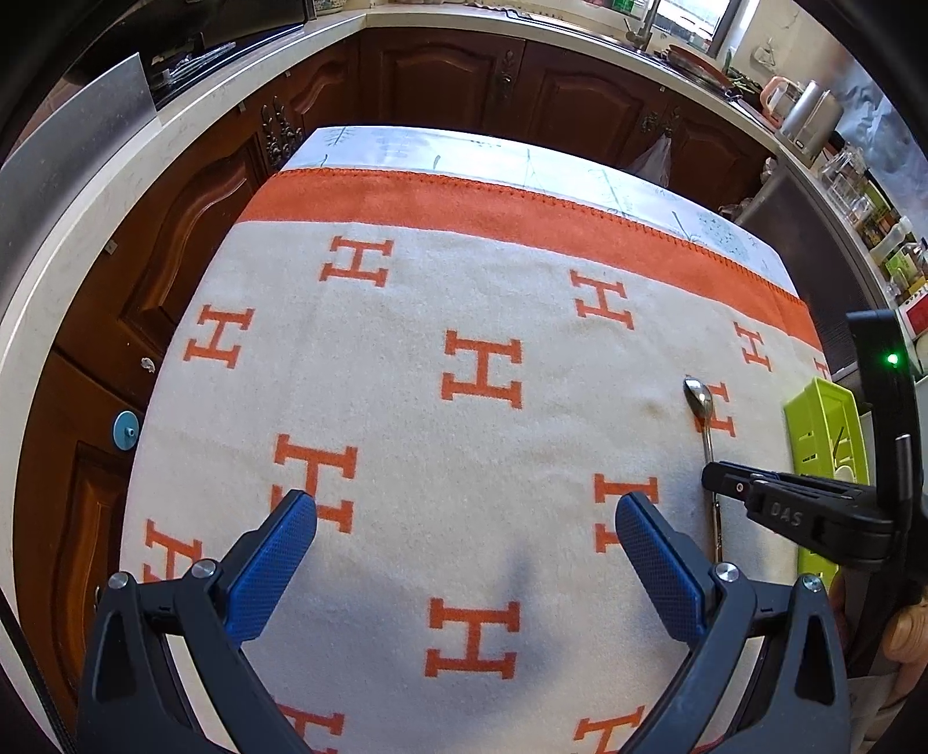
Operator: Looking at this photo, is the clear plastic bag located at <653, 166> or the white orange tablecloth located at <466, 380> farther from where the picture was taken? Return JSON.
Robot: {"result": "clear plastic bag"}
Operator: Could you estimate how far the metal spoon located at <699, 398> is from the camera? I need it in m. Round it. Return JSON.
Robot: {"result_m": 0.21}
